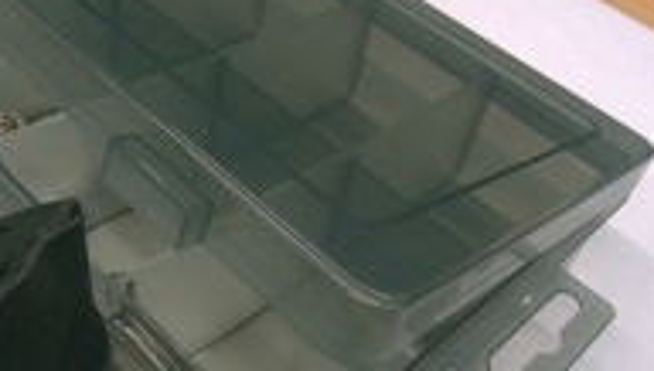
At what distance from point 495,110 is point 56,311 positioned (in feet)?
0.51

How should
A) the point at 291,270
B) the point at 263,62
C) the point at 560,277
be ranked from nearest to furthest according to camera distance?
the point at 291,270 < the point at 560,277 < the point at 263,62

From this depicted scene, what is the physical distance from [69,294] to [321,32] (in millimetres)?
158

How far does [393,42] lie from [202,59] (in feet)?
0.21

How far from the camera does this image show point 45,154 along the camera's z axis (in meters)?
0.17

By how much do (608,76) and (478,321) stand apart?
7.90 inches

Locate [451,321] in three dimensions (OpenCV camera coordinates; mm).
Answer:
(25, 27, 148)

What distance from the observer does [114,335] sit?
13.9 cm

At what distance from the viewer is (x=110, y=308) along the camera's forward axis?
0.452 feet

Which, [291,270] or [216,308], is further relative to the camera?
[216,308]

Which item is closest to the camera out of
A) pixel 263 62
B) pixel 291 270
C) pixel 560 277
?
pixel 291 270

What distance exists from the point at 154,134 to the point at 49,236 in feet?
0.18

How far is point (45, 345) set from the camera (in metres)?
0.08

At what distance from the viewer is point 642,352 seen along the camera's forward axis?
0.671 ft

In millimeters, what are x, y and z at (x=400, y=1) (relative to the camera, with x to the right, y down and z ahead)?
(23, -58, 231)

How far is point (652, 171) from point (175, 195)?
0.657ft

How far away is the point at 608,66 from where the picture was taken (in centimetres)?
31.9

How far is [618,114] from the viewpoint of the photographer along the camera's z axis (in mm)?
292

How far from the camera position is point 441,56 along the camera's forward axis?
225 millimetres

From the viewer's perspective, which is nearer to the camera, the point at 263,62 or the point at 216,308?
the point at 216,308

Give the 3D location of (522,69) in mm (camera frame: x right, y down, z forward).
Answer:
(57, -34, 214)

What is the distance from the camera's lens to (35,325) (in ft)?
0.25

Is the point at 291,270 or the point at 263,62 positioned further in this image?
the point at 263,62
